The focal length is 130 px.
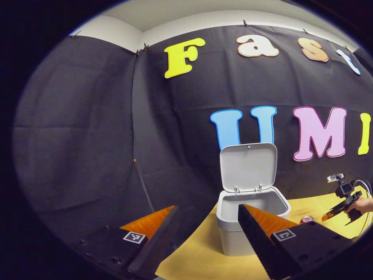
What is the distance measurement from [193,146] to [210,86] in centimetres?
39.6

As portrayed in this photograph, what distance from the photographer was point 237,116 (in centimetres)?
59.7

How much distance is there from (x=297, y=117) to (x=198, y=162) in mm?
623

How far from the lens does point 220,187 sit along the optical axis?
734 mm

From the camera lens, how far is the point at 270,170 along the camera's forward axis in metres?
0.379

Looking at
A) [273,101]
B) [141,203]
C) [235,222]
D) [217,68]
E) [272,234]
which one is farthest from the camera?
[141,203]

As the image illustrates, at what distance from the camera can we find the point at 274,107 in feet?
1.653

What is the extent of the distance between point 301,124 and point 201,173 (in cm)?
65.2

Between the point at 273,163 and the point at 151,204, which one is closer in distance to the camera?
the point at 273,163

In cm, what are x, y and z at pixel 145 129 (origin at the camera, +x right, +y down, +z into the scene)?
(-26.1, -7.7, 80.0)

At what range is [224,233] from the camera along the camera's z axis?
0.904 feet

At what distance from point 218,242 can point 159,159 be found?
631 millimetres

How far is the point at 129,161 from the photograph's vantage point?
73.9 cm

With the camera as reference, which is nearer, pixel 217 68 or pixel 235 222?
pixel 235 222

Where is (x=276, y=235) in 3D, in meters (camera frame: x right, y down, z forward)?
(0.056, 0.073, 0.047)

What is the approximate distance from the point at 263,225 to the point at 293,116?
2.069 ft

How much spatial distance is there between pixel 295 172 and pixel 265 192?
318 millimetres

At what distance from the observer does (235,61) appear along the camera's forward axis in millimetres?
554

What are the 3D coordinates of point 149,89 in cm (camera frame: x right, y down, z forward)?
(-26.1, -38.4, 80.0)

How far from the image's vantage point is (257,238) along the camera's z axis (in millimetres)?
63

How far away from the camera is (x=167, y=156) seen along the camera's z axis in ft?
2.684

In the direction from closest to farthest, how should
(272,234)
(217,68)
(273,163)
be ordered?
(272,234), (273,163), (217,68)

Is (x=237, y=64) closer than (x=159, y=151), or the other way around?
(x=237, y=64)
